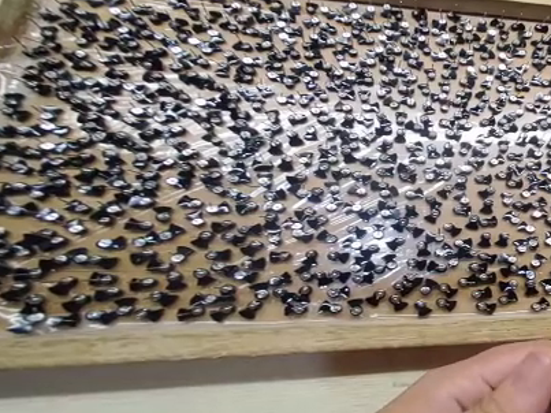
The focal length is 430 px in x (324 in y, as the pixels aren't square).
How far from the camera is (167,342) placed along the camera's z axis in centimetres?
22.5

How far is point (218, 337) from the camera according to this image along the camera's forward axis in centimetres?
22.0

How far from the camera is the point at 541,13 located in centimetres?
22.7

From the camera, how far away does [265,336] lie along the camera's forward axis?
0.215 metres

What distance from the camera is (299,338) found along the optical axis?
21.0 cm
